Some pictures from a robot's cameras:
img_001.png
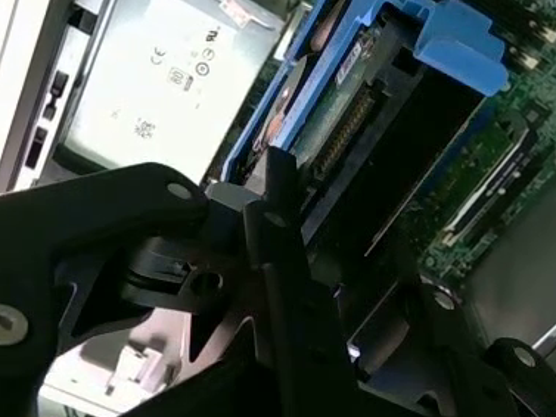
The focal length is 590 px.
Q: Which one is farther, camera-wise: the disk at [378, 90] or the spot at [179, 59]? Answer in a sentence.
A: Checking the disk at [378, 90] against the spot at [179, 59], the farther from the camera turns out to be the spot at [179, 59].
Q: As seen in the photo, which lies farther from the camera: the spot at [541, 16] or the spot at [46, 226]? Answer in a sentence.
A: Between the spot at [541, 16] and the spot at [46, 226], the greater distance from the camera belongs to the spot at [541, 16].
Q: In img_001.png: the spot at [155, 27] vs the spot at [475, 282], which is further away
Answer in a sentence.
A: Comparing the spot at [155, 27] with the spot at [475, 282], the object at greater depth is the spot at [475, 282].
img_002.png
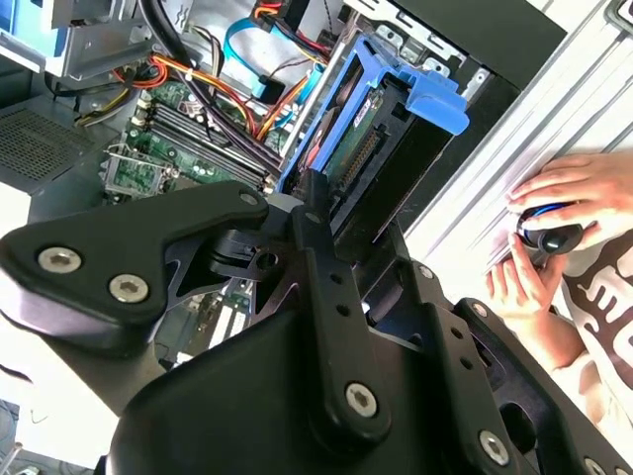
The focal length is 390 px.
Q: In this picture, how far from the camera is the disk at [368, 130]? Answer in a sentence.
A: The disk at [368, 130] appears at a camera distance of 13.0 centimeters.
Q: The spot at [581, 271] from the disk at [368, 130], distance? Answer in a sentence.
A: The segment joining the spot at [581, 271] and the disk at [368, 130] has a length of 59.5 centimeters.
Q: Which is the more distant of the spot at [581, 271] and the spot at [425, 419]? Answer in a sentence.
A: When the spot at [581, 271] and the spot at [425, 419] are compared by camera distance, the farther is the spot at [581, 271].
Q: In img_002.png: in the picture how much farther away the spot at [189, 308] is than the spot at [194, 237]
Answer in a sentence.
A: The range offset of the spot at [189, 308] beyond the spot at [194, 237] is 40.3 centimeters.
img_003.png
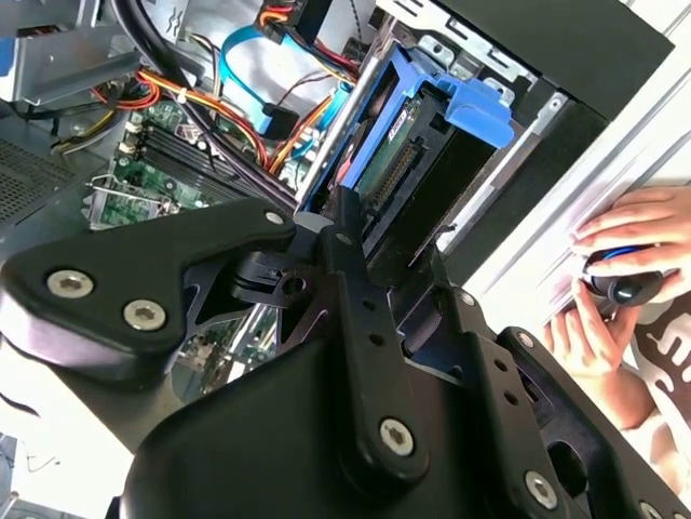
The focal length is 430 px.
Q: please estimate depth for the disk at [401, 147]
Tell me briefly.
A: The depth at the disk at [401, 147] is 13.4 centimeters.
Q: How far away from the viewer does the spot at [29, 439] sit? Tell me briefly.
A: The spot at [29, 439] is at a depth of 6.9 centimeters.
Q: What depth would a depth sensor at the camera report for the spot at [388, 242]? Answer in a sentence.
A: The z-distance from the camera to the spot at [388, 242] is 13.5 centimeters.
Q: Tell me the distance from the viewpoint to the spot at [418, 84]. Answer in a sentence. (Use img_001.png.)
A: The range from the camera to the spot at [418, 84] is 12.5 centimeters.
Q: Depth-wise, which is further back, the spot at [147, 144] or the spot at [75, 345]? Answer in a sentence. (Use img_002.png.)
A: Comparing the spot at [75, 345] and the spot at [147, 144], the more distant object is the spot at [147, 144].
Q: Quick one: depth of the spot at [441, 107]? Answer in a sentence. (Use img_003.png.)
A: The distance between the lens and the spot at [441, 107] is 12.6 centimeters.
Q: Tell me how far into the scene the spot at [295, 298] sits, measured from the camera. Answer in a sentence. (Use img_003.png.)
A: Judging by eye, the spot at [295, 298] is 11.2 centimeters from the camera.
